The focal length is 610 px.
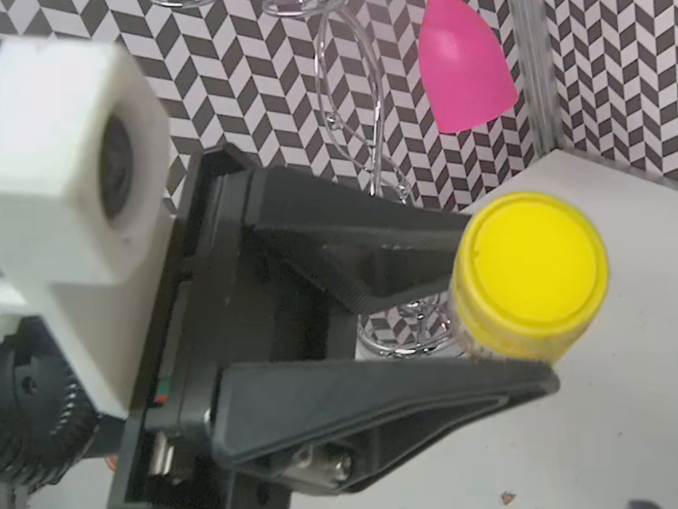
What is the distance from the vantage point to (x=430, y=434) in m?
0.157

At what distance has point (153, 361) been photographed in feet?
0.508

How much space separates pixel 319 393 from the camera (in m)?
0.146

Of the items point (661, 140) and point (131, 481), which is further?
point (661, 140)

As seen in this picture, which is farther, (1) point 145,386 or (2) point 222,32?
(2) point 222,32

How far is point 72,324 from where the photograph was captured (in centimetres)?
12.5

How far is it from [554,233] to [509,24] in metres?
0.668

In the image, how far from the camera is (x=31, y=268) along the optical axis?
106 millimetres

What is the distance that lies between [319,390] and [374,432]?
1.05 inches

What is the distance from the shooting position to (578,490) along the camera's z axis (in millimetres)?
433

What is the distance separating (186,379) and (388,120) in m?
0.605

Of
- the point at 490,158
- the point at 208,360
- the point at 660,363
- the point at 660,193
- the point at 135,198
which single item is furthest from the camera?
the point at 490,158

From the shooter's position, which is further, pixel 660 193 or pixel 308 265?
pixel 660 193

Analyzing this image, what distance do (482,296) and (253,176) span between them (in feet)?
0.249

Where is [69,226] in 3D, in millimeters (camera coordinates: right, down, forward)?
(-41, -4, 97)

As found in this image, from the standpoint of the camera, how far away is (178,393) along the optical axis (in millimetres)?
150

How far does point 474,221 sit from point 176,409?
0.081 metres

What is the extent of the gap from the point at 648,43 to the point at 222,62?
44.7 centimetres

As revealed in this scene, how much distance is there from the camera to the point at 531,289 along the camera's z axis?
0.427 ft

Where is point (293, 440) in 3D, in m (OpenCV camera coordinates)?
(-0.009, 0.039, 0.145)

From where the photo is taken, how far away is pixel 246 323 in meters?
0.164

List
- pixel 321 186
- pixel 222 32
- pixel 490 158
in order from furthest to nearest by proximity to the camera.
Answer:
pixel 490 158 > pixel 222 32 > pixel 321 186

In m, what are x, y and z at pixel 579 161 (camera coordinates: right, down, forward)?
(0.325, -0.116, 0.779)
